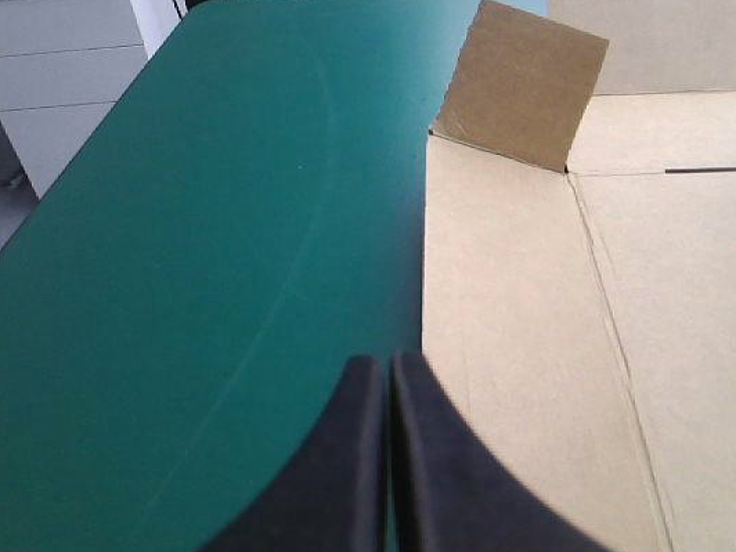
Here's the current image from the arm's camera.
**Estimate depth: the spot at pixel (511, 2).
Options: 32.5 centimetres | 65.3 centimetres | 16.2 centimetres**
65.3 centimetres

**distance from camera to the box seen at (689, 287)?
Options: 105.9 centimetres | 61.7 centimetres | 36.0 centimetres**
36.0 centimetres

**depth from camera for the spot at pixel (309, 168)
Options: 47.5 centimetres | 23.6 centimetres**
47.5 centimetres

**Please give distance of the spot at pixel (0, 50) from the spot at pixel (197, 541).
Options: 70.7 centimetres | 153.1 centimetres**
153.1 centimetres

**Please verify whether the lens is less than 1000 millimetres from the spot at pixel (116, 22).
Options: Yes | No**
No

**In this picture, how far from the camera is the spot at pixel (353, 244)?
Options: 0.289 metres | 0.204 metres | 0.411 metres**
0.411 metres

